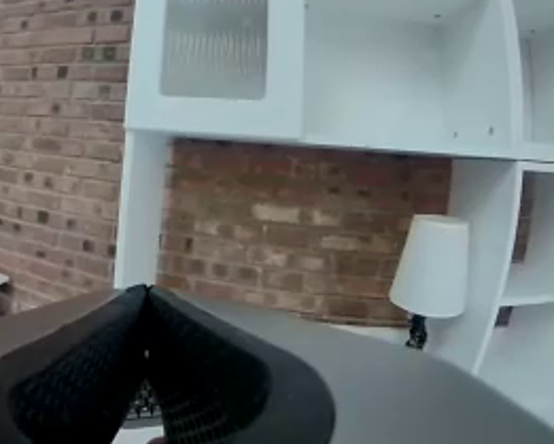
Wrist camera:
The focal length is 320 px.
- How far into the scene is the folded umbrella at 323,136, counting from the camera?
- Can't see any folded umbrella
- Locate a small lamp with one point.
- 436,264
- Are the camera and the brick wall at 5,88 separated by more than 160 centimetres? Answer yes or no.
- No
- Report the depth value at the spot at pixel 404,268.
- 70.1 centimetres
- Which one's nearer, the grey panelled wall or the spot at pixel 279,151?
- No grey panelled wall visible
